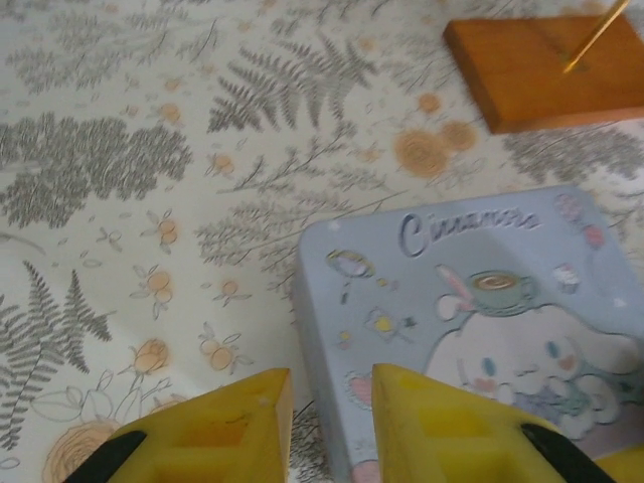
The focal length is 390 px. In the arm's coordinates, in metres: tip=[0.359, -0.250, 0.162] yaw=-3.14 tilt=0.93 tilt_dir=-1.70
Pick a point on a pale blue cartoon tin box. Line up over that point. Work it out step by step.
Pale blue cartoon tin box: at (506, 297)
Where the gripper would land: (287, 416)
Gap right in the image ≈ 0.098 m
Gap up in the image ≈ 0.049 m
Image right, in the arm's axes = (cos(yaw), sin(yaw)) = (cos(-3.14), sin(-3.14)) = (-1.000, -0.002)
Image up, in the arm's axes = (-sin(yaw), cos(yaw)) = (0.002, -1.000)
Move = gap right × image right + gap up × image up = 0.098 × (-1.000, -0.002) + 0.049 × (0.002, -1.000) = (-0.098, -0.049) m
New position = tip + move = (0.359, -0.250) + (-0.098, -0.049) = (0.261, -0.299) m
Distance to move = √((-0.098)² + (-0.049)²) = 0.110 m
Lined up to begin with (within 0.02 m)? 0.110 ≥ 0.02, so no
